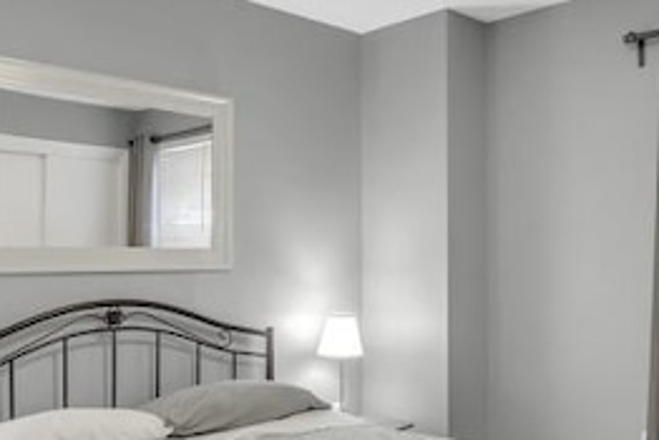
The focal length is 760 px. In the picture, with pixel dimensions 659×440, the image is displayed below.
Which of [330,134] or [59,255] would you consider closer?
[59,255]

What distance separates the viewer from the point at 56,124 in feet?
10.9

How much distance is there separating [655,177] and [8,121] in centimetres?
277

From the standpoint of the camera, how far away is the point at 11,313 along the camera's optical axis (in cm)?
315

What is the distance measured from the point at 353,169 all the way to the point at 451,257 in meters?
0.83

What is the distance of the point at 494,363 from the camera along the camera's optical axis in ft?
13.3

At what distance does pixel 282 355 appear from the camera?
399cm

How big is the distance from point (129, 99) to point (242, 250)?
0.89m

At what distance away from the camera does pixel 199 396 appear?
3.15m

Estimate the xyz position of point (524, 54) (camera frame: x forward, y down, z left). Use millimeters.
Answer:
(4015, -874, -1046)

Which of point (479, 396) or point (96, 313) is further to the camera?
point (479, 396)

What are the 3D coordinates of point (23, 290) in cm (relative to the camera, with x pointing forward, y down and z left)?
(318, 29, 120)

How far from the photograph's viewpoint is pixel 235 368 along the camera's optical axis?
3.77 meters

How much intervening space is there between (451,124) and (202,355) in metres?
1.72

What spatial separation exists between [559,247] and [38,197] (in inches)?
94.8

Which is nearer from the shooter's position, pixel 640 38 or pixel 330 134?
pixel 640 38

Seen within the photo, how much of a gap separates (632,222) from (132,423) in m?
2.38

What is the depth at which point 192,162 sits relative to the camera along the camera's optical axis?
146 inches

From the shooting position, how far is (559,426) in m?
3.73

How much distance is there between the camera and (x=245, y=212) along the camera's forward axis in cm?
390

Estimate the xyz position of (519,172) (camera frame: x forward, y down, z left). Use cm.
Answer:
(400, -25, -102)
